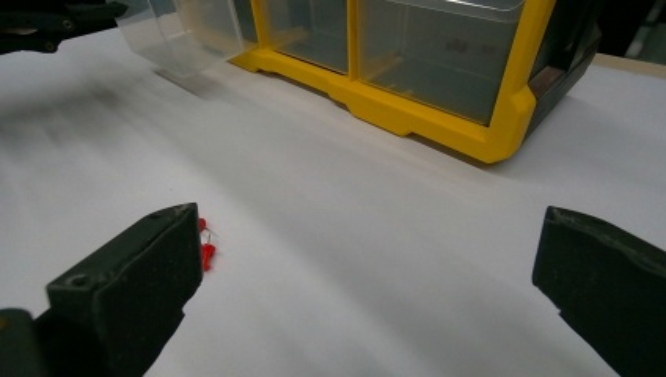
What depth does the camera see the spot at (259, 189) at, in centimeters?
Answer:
22.7cm
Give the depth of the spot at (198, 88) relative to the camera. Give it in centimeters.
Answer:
34.5cm
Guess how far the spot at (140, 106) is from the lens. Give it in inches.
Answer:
12.9in
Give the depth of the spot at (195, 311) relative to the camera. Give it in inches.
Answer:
6.5in
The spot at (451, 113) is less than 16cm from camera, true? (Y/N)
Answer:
N
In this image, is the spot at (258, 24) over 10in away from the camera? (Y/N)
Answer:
Y
